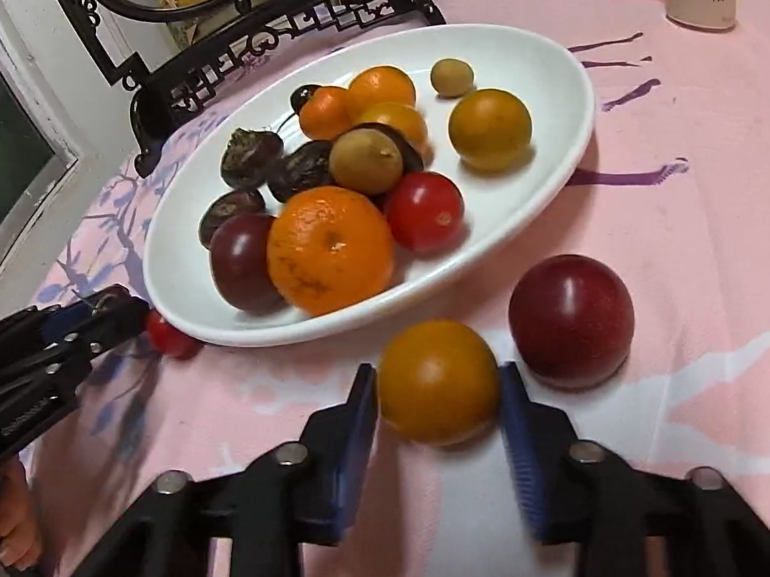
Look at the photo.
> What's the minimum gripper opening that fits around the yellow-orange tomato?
around 33 millimeters
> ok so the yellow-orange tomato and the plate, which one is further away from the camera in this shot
the plate
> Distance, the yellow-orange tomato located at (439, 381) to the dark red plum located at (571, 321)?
around 37 millimeters
